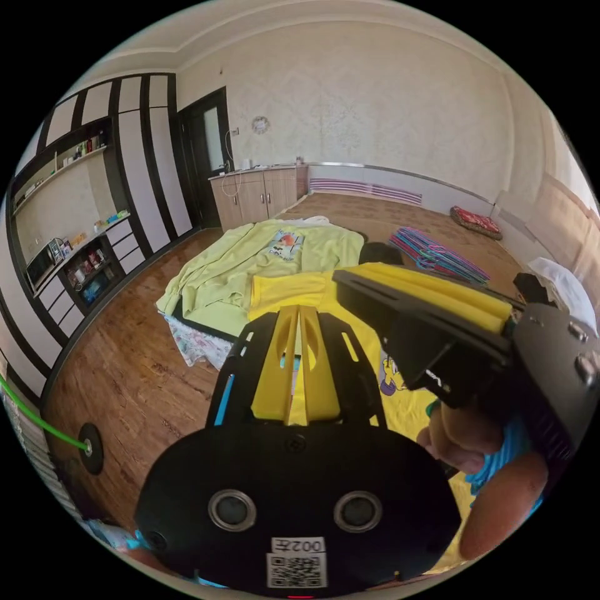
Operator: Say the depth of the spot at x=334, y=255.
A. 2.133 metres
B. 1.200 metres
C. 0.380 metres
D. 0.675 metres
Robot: D. 0.675 metres
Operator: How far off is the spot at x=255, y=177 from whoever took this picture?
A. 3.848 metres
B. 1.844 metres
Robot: B. 1.844 metres
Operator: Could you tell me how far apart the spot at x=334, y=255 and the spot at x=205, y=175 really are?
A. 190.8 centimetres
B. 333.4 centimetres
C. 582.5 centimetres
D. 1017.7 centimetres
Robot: B. 333.4 centimetres
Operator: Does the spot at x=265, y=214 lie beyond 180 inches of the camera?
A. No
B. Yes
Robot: A. No
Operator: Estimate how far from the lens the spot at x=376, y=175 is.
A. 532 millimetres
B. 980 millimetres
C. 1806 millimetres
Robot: C. 1806 millimetres
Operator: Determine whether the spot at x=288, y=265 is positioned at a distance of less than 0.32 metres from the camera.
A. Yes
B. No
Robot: B. No
